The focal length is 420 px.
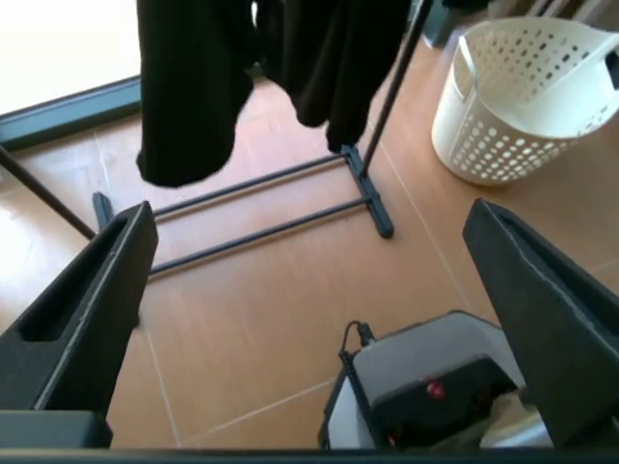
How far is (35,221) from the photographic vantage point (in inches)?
47.20

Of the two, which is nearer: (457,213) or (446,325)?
(446,325)

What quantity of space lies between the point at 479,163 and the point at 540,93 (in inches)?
13.11

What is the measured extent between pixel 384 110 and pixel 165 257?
0.71m

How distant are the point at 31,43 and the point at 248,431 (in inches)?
49.81

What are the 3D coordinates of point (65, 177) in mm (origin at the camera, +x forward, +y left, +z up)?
(1256, 770, 173)

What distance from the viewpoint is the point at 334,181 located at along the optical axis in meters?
1.29

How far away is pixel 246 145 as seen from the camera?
130.9 centimetres

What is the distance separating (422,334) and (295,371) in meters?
0.36

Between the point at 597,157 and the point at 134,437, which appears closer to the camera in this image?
the point at 134,437

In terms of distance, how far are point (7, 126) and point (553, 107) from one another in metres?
1.66

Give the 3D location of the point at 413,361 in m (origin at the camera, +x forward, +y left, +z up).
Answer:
(0.878, -0.213, -0.269)

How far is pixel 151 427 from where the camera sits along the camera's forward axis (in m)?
1.00

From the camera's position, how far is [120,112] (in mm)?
1315

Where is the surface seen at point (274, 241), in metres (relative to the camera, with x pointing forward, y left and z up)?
(1.209, 0.106, -0.027)

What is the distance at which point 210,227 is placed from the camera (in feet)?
3.96

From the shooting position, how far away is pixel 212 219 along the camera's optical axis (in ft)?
3.98

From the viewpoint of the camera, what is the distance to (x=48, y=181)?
4.092 feet

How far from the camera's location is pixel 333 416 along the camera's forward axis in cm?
87.8

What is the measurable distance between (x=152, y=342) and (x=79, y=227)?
0.36 metres
